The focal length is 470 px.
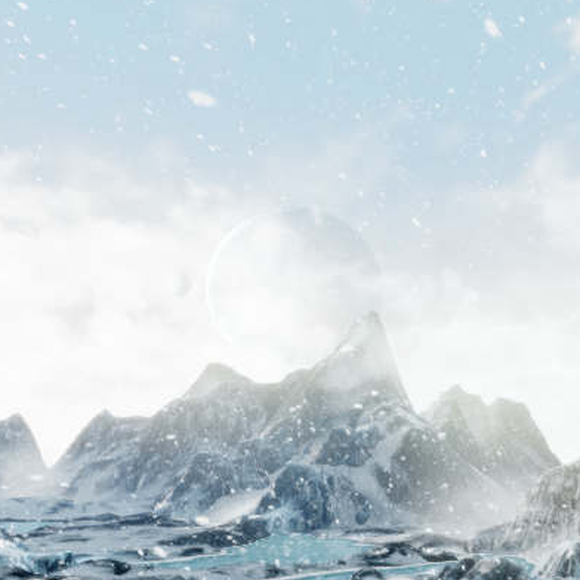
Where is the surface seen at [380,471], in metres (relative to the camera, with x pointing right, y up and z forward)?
(9.62, -19.60, 46.53)

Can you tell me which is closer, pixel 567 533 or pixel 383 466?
pixel 567 533

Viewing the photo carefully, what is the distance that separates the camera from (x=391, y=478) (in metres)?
45.4

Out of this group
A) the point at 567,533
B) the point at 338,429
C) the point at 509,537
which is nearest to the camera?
the point at 567,533

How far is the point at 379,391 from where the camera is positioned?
65244 mm

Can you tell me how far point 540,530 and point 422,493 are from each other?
877 inches

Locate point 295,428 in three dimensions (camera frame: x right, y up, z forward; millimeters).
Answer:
(1125, -20688, 65782)

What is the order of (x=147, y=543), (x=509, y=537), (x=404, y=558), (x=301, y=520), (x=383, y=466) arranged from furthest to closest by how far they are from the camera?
(x=383, y=466), (x=301, y=520), (x=147, y=543), (x=509, y=537), (x=404, y=558)

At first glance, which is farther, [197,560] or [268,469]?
[268,469]

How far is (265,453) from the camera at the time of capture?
193 ft

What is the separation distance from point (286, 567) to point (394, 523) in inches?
972

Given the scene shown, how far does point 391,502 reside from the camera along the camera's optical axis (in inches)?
1680

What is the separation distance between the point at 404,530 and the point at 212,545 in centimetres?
1616

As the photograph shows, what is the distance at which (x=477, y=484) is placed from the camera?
4654 cm

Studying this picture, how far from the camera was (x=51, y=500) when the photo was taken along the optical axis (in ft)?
215

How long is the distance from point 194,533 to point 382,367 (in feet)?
153

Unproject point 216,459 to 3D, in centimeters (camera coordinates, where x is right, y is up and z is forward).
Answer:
(-810, -2065, 5505)

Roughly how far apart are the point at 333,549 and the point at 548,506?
13064 mm

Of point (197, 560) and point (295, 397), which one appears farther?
point (295, 397)

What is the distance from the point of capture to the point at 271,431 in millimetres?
66948

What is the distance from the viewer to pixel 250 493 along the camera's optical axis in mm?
50611

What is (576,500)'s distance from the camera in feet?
74.2

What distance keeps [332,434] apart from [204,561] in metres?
30.1
